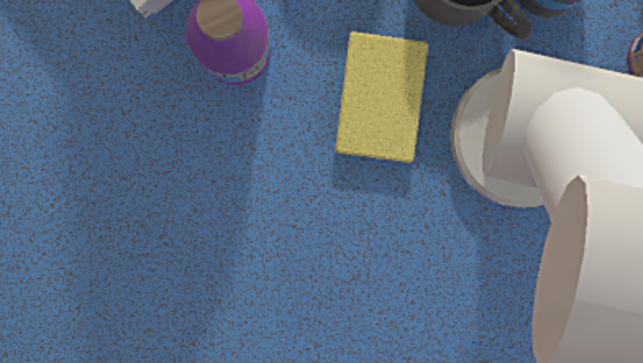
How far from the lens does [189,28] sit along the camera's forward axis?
0.95 metres

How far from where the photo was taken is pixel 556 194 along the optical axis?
71.8cm

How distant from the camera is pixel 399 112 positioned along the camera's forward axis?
1078mm

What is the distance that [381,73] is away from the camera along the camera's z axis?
3.536 ft

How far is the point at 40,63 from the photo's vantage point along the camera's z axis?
3.604 ft

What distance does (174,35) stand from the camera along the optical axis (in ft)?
3.61

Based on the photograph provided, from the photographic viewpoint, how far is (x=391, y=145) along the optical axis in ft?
3.54
